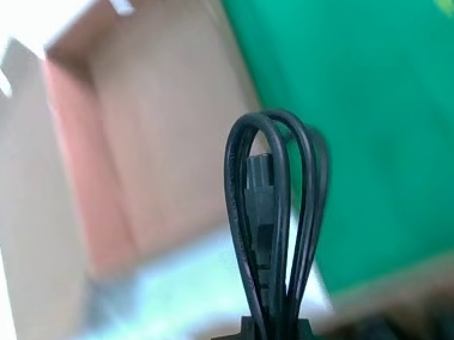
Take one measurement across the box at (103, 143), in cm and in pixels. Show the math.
Actual size ≈ 22.7 cm
Edge pixels: (44, 59), (176, 246)
Size in the image = √((176 − 44)² + (246 − 59)²) = 229 px
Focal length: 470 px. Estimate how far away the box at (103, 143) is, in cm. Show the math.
Distance = focal length × actual size / size in the image = 470 × 22.7 / 229 = 46.6 cm
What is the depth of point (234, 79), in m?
0.40
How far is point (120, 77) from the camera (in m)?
0.47
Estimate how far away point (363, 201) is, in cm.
33.6
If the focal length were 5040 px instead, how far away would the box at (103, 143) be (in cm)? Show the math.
Distance = focal length × actual size / size in the image = 5040 × 22.7 / 229 = 499.6 cm
